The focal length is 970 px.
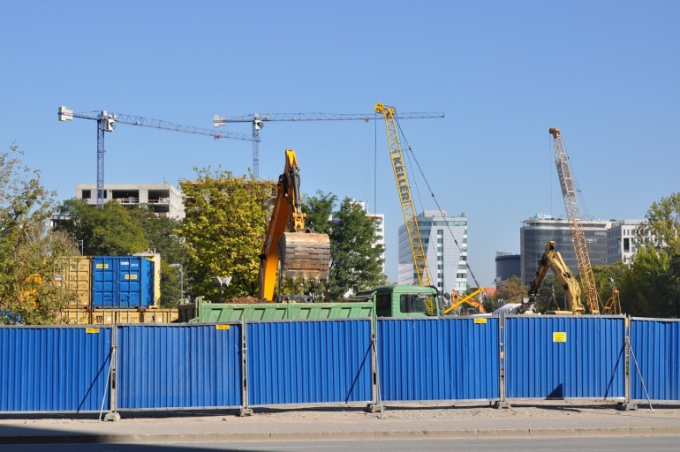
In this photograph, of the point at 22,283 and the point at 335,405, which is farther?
the point at 22,283

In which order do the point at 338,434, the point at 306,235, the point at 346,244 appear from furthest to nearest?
the point at 346,244 > the point at 306,235 > the point at 338,434

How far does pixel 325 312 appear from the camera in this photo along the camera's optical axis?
82.5ft

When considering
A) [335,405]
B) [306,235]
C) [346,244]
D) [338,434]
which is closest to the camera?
[338,434]

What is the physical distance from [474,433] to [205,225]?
125 feet

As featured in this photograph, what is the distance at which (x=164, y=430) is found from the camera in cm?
1949

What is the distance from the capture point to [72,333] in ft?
70.9

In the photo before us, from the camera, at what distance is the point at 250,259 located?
180 ft

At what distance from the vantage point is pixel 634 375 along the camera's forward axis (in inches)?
899

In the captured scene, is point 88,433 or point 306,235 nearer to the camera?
point 88,433

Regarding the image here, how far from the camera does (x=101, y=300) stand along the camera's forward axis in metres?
49.9

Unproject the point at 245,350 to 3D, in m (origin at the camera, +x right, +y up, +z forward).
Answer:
(-2.14, -2.80, 21.94)

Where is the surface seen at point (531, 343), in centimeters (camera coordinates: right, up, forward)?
(445, -274, 2268)

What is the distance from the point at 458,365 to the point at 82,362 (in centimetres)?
851

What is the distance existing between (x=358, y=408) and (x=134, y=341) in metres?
5.50

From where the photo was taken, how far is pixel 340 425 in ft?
66.3

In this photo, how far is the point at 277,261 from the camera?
31844 mm

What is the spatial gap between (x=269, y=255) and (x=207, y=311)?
761cm

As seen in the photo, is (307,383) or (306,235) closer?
(307,383)

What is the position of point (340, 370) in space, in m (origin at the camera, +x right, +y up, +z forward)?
(0.01, -3.29, 22.17)

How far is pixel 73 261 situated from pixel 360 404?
23.2 meters

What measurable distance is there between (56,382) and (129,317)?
93.0 feet

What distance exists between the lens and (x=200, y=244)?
184 feet
